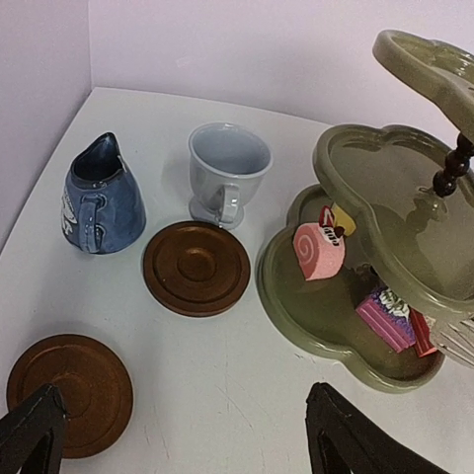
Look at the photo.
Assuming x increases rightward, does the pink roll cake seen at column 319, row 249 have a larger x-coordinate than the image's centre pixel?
yes

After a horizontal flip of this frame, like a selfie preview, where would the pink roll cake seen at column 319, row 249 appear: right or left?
left

